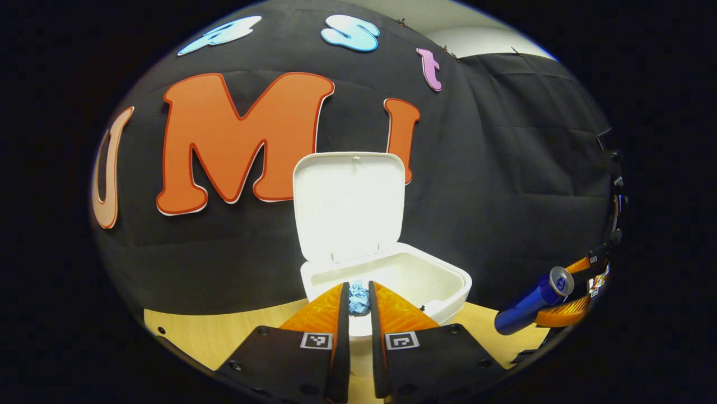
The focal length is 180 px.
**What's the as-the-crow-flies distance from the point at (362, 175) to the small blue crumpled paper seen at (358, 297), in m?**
0.192 m

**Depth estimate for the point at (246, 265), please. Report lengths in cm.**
30.5 cm

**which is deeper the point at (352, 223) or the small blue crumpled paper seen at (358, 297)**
the point at (352, 223)

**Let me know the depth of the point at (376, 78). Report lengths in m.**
0.365 m

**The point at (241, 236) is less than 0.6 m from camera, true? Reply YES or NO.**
YES

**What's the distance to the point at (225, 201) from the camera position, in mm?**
256 mm

